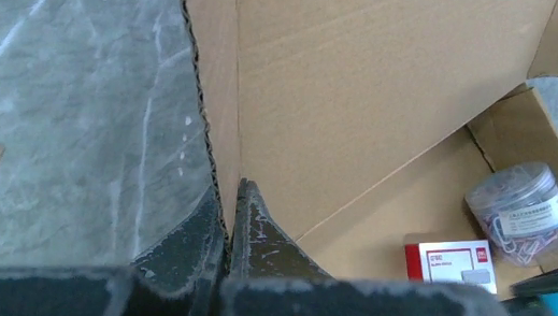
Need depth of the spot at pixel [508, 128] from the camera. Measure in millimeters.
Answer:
~355 millimeters
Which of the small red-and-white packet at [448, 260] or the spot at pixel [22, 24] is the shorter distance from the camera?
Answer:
the spot at pixel [22, 24]
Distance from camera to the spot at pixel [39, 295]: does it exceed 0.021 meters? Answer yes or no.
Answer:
yes
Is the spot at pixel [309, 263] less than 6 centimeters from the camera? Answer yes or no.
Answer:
no
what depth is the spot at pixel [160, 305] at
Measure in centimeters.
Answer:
~4.1 centimeters
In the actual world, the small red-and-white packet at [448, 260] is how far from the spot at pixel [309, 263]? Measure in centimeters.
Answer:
~25.2 centimeters
